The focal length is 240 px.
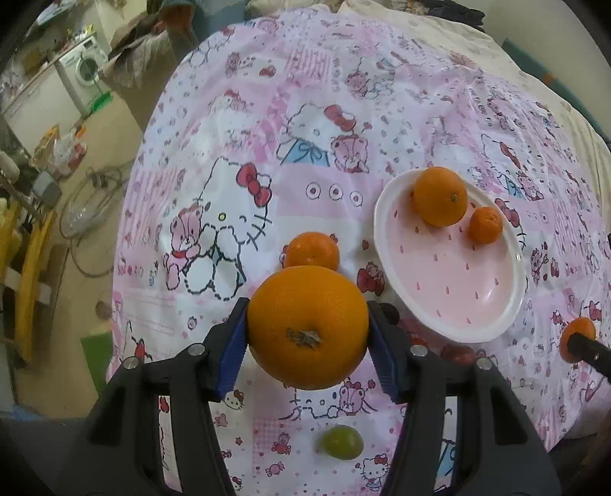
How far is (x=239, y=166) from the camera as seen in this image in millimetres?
217

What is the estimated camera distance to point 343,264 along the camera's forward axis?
204mm

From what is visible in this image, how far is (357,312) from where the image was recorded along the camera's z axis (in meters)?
0.10

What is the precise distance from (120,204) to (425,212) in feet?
3.81

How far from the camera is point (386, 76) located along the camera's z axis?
331mm

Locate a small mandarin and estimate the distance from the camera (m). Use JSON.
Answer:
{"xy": [312, 251], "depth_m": 0.178}

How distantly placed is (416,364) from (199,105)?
1.226 feet

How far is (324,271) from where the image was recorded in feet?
0.34

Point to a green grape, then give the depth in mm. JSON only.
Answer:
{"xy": [341, 441], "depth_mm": 125}

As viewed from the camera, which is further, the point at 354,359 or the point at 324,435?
the point at 324,435

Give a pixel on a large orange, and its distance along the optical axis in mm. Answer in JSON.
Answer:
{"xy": [307, 327], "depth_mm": 87}

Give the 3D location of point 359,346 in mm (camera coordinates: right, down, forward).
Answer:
(23, 43, 93)

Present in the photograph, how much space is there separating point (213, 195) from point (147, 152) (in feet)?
0.49

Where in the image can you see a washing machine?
[86,68]

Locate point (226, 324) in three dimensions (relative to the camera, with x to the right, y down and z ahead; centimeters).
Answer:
(-3.4, 3.3, 9.1)

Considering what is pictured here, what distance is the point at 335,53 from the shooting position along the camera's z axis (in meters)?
0.36

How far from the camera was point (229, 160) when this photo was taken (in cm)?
21.8

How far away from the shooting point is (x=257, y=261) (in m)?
0.19

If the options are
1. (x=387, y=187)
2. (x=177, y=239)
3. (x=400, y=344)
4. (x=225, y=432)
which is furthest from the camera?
(x=387, y=187)

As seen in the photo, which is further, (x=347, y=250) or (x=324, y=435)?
(x=347, y=250)

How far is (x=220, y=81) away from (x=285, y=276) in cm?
34.6
